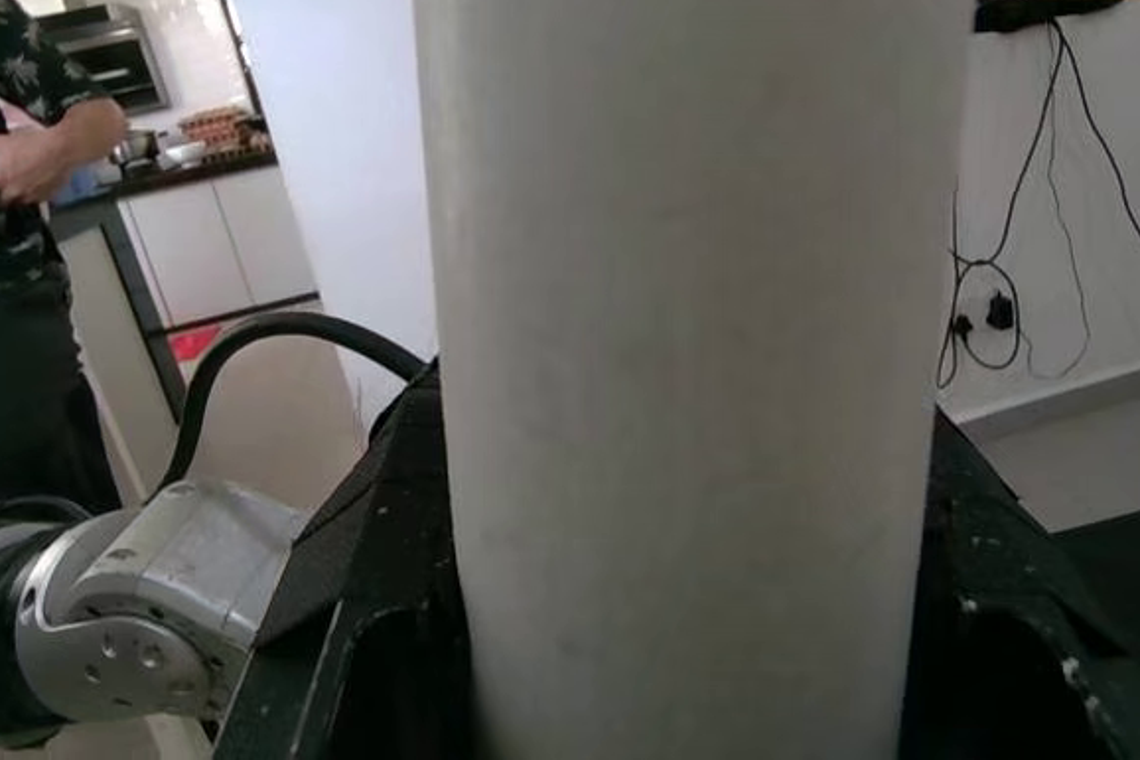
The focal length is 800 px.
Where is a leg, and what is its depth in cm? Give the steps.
Pixel: (693, 267)
Endpoints: (436, 286), (945, 286)
Span in the image = 945 − 436 = 509 px
Actual span ≈ 3.7 cm
Depth = focal length × actual span / span in the image = 800 × 3.7 / 509 = 5.8 cm
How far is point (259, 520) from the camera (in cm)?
24.2
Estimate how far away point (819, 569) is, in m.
0.056
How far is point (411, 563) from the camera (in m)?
0.061
